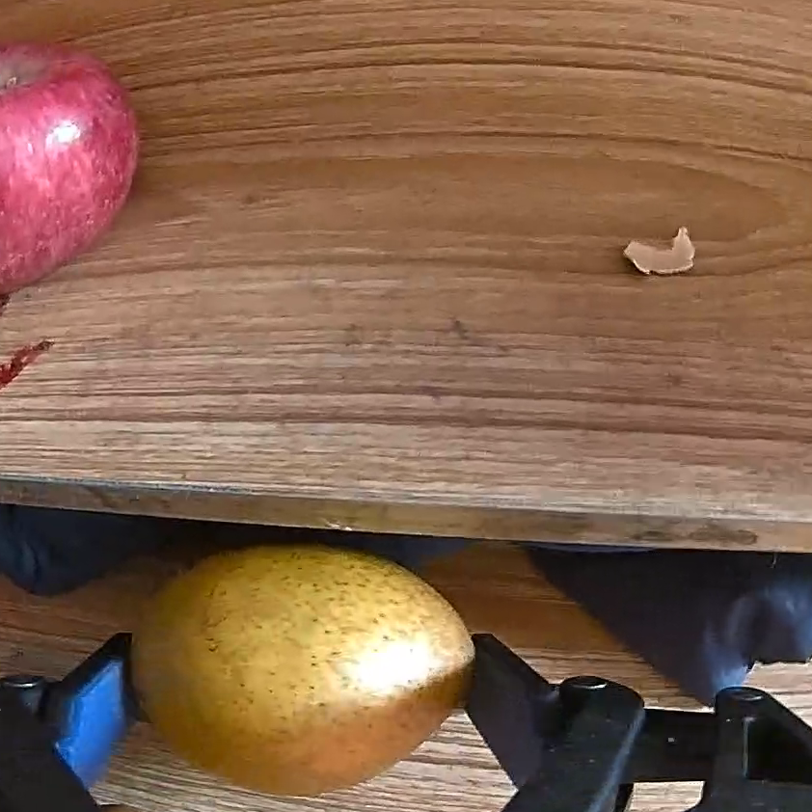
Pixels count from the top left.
(1) The yellow fruit seen at (x=291, y=671) — depth?
Solution: Around 0.124 meters.
(2) How wide is the yellow fruit seen at (x=291, y=671), for grasping purposes?
Solution: About 0.064 meters.
